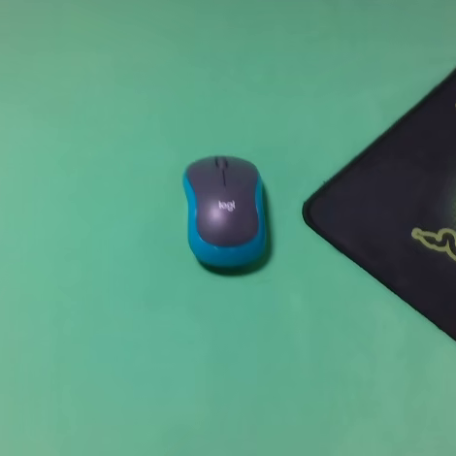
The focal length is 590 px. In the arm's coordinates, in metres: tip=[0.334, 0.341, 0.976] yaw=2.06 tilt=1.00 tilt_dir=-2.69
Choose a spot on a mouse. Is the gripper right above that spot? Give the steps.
Mouse: pixel (224, 214)
Spot straight below the gripper: below the picture
Gap right in the picture ~ 0.026 m
Gap up in the picture ~ 0.188 m
Picture right, in the arm's axes = (cos(yaw), sin(yaw)) = (cos(2.06), sin(2.06)) = (-0.470, 0.883)
Picture up, in the arm's axes = (-sin(yaw), cos(yaw)) = (-0.883, -0.470)
Move = gap right * picture right + gap up * picture up = 0.026 * (-0.470, 0.883) + 0.188 * (-0.883, -0.470) = (-0.178, -0.065) m
New position = tip + move = (0.334, 0.341) + (-0.178, -0.065) = (0.156, 0.276) m
Length of the move = sqrt((-0.178)**2 + (-0.065)**2) = 0.189 m
Lined up (within 0.02 m)? 0.189 >= 0.02, so no
